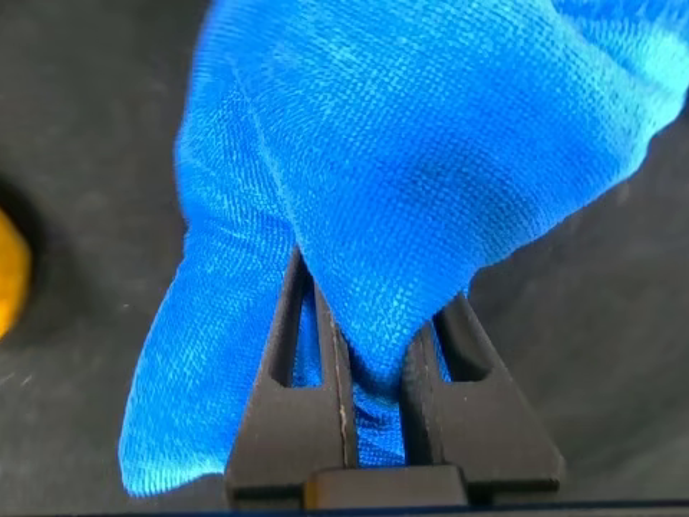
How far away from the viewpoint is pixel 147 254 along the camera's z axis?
16.5cm

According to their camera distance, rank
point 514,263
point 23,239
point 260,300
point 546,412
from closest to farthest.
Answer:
point 260,300 < point 23,239 < point 514,263 < point 546,412

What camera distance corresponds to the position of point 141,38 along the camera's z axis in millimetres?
146

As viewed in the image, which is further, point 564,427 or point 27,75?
point 564,427

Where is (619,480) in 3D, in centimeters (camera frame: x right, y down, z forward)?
(13.0, 10.5, 22.4)

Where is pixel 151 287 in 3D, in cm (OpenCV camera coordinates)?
(-7.2, 1.1, 16.8)

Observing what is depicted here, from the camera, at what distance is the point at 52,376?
17.4 cm

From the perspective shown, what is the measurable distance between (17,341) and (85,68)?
0.104m

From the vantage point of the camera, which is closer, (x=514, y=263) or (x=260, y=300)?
(x=260, y=300)

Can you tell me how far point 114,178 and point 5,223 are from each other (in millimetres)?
37

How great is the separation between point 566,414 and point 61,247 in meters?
0.218

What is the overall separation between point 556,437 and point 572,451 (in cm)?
1.2

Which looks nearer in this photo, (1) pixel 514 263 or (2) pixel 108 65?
(2) pixel 108 65

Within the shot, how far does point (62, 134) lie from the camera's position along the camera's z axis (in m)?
0.150

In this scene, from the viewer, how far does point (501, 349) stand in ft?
0.645

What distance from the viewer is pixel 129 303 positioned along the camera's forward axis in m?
0.169

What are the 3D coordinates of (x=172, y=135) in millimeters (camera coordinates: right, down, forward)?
(-59, -42, 155)

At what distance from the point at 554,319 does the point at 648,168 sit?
68 mm

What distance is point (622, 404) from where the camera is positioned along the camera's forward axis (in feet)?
0.698

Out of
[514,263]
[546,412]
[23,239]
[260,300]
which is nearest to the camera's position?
[260,300]

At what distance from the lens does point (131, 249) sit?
0.163 meters

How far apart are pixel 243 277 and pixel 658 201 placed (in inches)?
6.49

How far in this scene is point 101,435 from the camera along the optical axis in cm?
18.4
